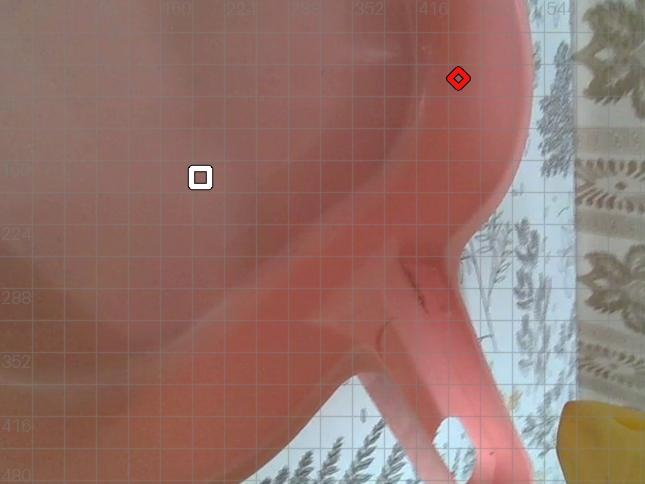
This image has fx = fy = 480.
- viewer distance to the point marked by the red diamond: 12cm
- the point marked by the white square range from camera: 10cm
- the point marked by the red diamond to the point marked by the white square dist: 7cm
